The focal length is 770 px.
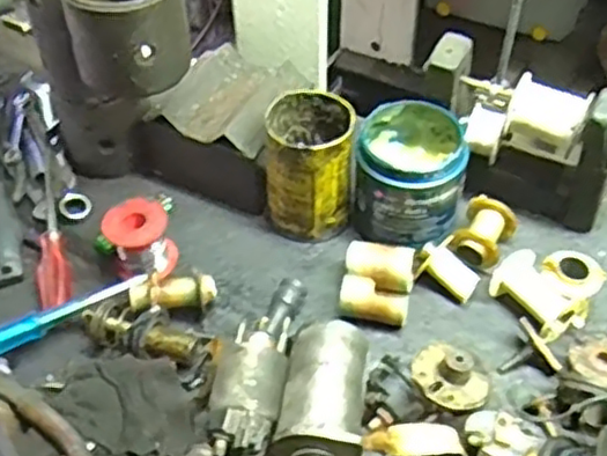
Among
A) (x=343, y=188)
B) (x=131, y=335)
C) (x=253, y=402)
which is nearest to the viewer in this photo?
(x=253, y=402)

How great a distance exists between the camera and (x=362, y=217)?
0.69m

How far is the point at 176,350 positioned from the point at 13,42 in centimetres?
51.1

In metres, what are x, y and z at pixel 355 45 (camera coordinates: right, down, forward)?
(0.085, -0.298, 1.250)

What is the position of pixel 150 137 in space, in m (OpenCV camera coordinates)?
(-0.141, -0.084, 0.706)

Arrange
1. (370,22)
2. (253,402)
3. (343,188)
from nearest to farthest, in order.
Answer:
(253,402)
(343,188)
(370,22)

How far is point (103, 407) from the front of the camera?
1.843ft

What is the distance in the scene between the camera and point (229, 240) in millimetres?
693

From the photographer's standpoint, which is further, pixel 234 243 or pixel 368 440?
pixel 234 243

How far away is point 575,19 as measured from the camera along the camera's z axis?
7.756 ft

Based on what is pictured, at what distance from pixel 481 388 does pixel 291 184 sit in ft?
0.73

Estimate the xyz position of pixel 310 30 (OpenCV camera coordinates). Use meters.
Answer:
(0.008, -0.234, 0.907)

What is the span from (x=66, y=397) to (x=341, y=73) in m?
0.85

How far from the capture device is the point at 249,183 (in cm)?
69.1

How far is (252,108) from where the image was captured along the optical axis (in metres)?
0.68

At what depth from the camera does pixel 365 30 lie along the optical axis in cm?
122.9

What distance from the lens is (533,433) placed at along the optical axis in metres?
0.54

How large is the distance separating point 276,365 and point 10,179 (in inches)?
14.27

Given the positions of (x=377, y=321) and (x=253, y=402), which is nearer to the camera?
(x=253, y=402)

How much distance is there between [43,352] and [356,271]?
26.3 centimetres

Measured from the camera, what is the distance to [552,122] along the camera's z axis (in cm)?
61.1

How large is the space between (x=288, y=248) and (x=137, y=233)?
0.443 feet

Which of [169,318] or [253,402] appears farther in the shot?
[169,318]
